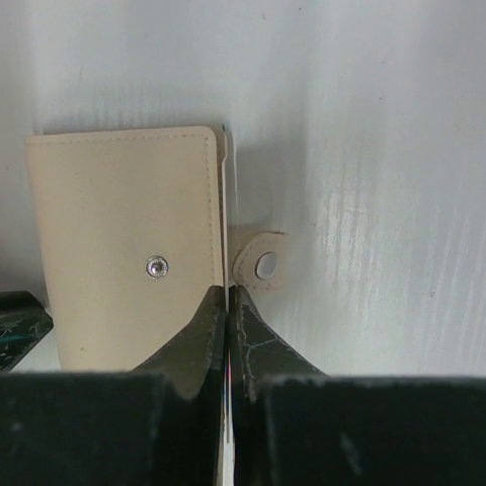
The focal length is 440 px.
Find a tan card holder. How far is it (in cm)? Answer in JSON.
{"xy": [125, 184], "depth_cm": 15.7}
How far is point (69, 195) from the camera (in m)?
0.16
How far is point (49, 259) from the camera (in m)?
0.17
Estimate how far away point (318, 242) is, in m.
0.17
